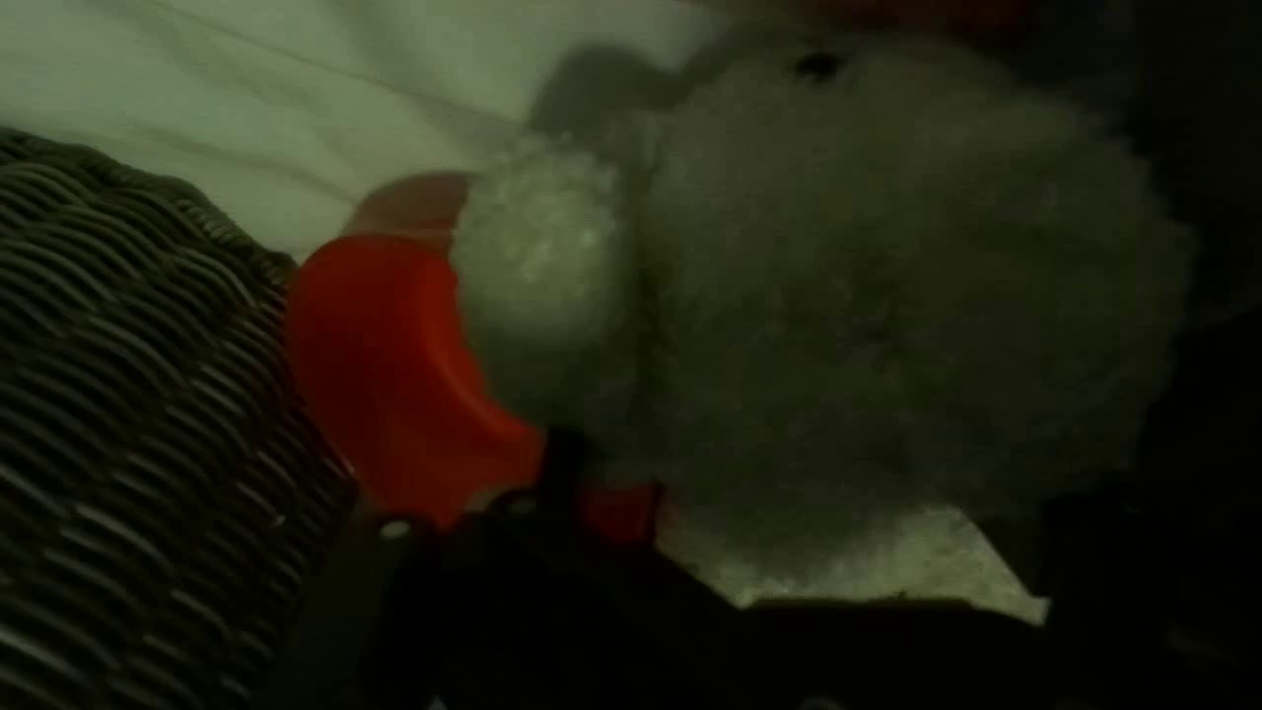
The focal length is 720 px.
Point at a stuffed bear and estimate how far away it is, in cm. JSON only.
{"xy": [886, 286], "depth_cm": 10.8}
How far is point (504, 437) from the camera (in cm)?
24.4
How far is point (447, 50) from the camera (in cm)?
18.0
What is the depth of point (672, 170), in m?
0.114
